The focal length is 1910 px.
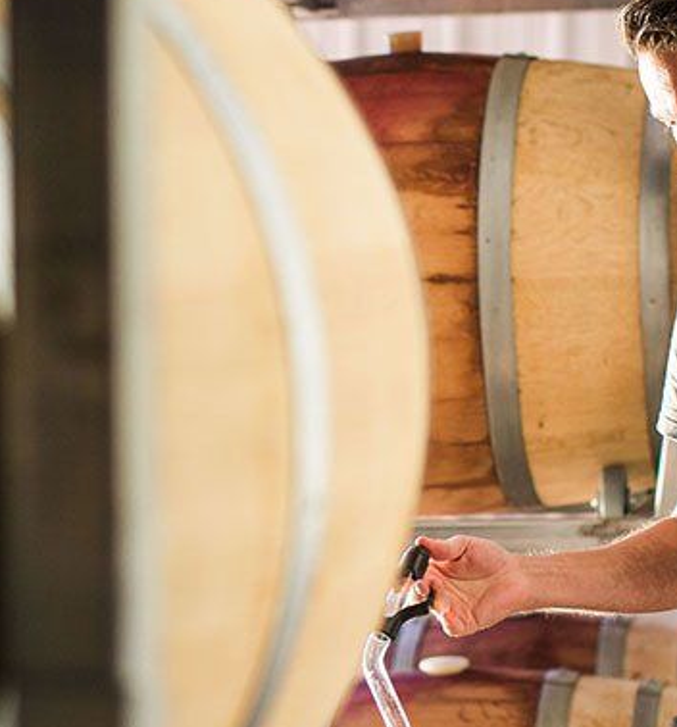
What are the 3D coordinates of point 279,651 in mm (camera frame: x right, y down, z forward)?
(-24, 116, 766)

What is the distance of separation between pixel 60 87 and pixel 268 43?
0.29 metres

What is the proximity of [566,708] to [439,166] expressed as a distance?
2.93 ft

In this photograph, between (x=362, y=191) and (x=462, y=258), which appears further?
(x=462, y=258)

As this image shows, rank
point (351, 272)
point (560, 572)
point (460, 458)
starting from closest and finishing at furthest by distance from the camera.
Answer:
point (351, 272) < point (560, 572) < point (460, 458)

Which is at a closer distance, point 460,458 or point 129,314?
point 129,314

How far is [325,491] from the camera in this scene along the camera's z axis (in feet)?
2.56

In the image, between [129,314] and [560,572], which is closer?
[129,314]

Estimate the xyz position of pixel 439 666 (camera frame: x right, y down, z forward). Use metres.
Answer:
(0.17, 0.50, 3.15)

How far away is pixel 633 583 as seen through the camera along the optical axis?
2.75 metres

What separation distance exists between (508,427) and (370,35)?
3.75 m

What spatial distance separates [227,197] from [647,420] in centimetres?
240

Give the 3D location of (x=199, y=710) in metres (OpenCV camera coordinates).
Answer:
(-0.05, 0.13, 0.72)

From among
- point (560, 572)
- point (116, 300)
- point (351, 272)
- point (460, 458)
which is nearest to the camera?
point (116, 300)

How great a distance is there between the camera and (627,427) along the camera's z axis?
3.09 meters

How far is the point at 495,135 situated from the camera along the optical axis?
3.08 metres

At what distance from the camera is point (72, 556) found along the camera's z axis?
0.58 m

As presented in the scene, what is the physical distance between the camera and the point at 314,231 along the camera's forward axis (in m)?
0.81

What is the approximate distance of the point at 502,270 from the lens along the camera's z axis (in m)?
3.00

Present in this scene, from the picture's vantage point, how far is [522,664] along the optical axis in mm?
3310

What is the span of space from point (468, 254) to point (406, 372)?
2.15m

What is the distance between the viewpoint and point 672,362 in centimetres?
278

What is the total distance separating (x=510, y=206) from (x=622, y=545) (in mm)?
589
